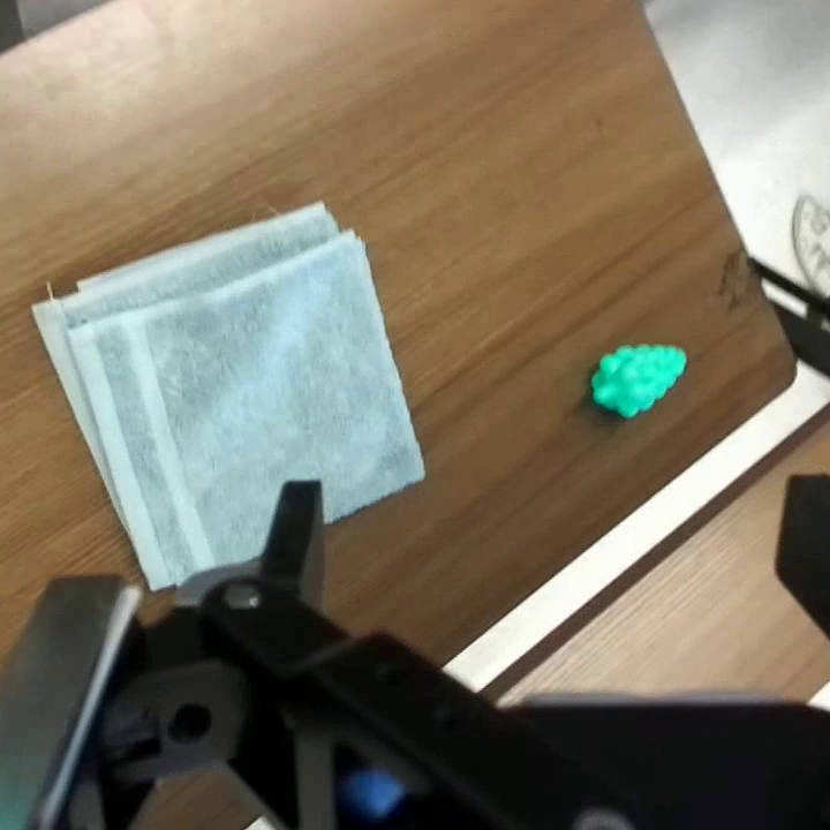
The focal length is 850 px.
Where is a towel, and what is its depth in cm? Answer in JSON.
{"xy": [259, 392], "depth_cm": 49.8}
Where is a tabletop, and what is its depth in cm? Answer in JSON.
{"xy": [484, 161], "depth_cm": 53.4}
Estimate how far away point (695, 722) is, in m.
0.091
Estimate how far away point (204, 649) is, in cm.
11.4
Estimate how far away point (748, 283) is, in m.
0.610
